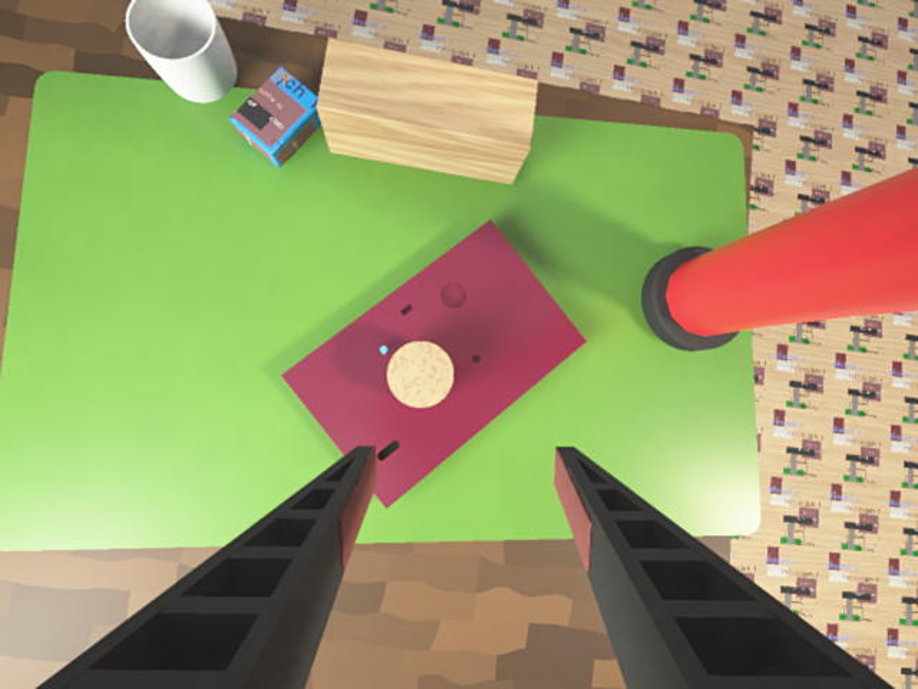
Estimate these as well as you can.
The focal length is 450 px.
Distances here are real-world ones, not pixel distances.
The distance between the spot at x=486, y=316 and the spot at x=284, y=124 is 21.6 cm.
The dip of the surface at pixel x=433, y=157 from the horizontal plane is 90°.
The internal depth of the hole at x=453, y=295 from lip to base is 0.4 cm.
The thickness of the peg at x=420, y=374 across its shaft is 4.6 cm.
